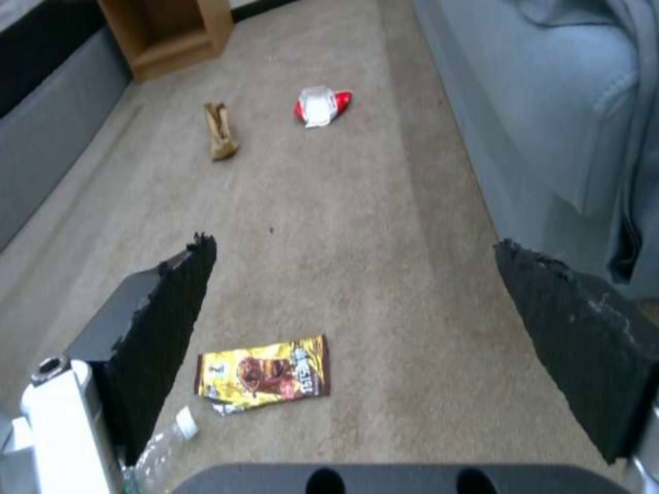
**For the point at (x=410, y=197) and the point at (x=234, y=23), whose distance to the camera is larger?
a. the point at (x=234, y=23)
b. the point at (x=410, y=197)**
a

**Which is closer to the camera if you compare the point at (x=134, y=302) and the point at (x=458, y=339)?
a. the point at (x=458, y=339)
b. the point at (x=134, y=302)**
b

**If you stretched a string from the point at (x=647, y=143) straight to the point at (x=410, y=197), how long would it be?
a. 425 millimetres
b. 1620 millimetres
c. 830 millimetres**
a

